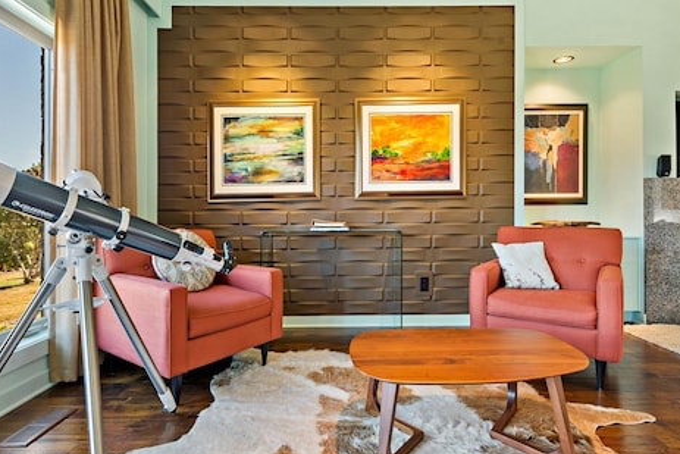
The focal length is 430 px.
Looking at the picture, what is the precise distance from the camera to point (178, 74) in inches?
143

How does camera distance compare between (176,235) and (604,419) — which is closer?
(176,235)

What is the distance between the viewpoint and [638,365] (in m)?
2.57

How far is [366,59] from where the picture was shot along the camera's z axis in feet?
12.1

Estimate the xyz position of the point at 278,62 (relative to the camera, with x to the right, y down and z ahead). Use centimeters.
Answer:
(-51, -135, 366)

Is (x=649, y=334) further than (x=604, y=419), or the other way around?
(x=649, y=334)

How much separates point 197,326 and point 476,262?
96.3 inches

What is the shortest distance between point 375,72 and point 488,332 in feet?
8.37

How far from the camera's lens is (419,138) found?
364 cm

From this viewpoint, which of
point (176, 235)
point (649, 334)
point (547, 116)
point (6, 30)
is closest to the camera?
point (176, 235)

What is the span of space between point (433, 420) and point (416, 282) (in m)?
1.93

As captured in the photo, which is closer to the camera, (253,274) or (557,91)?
(253,274)

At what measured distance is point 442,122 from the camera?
365 centimetres

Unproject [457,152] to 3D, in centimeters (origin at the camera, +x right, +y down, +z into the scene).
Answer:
(98, -62, 364)

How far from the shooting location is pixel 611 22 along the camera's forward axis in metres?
3.79

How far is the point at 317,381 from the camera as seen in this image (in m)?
2.23

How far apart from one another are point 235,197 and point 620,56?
3.66 meters

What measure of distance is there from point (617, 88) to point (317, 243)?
3074 millimetres

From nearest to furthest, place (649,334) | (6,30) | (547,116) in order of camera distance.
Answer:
(6,30), (649,334), (547,116)

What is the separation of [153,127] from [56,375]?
2119 millimetres

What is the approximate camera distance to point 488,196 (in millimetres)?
3659

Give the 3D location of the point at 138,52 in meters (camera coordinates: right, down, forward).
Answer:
(-1.59, -1.37, 3.49)

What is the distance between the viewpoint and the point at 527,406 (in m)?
1.93
